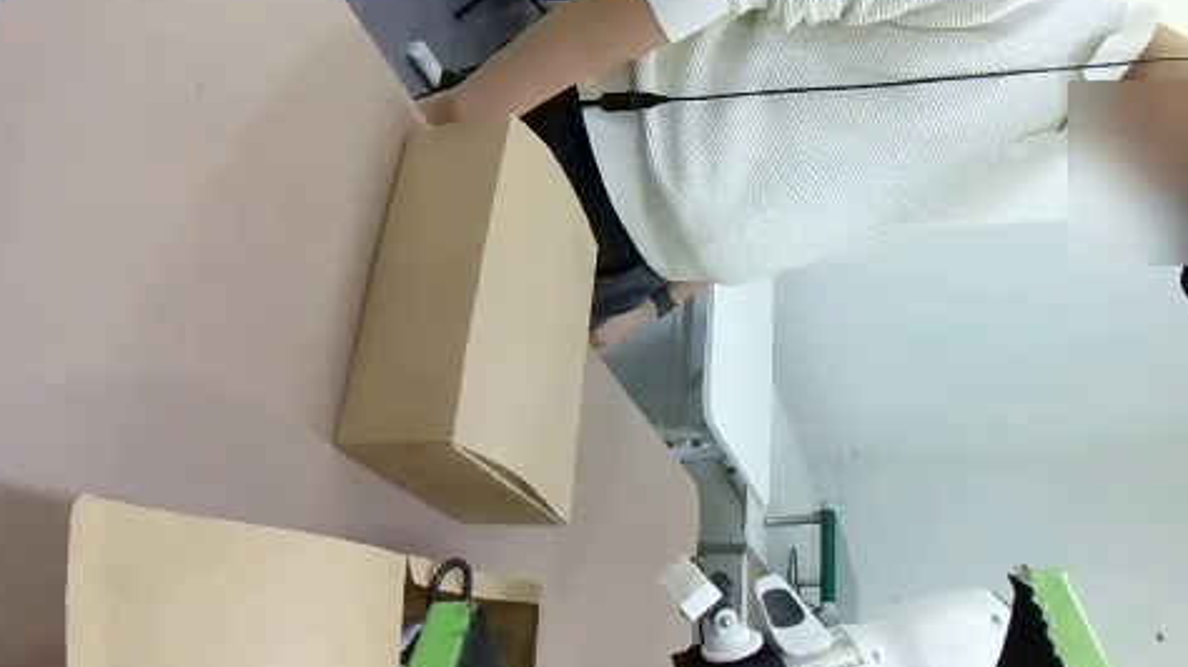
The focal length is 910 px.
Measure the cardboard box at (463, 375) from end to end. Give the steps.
True size ≈ 27.7 cm
Endpoints: (450, 515), (488, 126)
Size in pixels = √((488 − 450)² + (515 − 126)²) = 391 px
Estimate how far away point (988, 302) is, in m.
3.133
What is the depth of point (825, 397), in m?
3.689
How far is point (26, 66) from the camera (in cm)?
30.2
